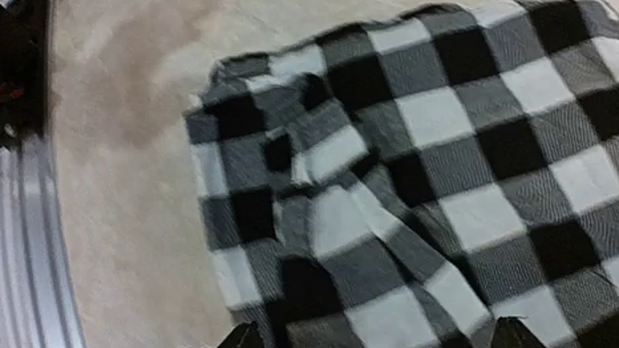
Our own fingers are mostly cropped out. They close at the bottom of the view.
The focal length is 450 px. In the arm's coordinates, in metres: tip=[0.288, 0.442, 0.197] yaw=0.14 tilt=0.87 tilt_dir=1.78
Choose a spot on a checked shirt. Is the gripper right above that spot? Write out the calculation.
Checked shirt: pixel (477, 181)
Where the gripper would land: (400, 323)
Gap right in the picture ≈ 0.053 m
Gap up in the picture ≈ 0.087 m
Picture right, in the arm's axes = (cos(yaw), sin(yaw)) = (cos(0.14), sin(0.14)) = (0.990, 0.140)
Picture up, in the arm's axes = (-sin(yaw), cos(yaw)) = (-0.140, 0.990)
Move = gap right × picture right + gap up × picture up = 0.053 × (0.990, 0.140) + 0.087 × (-0.140, 0.990) = (0.040, 0.094) m
Goal = tip + move = (0.288, 0.442) + (0.040, 0.094) = (0.328, 0.536) m
Length of the move = √(0.040² + 0.094²) = 0.102 m
Lined up (within 0.02 m)? 0.102 ≥ 0.02, so no
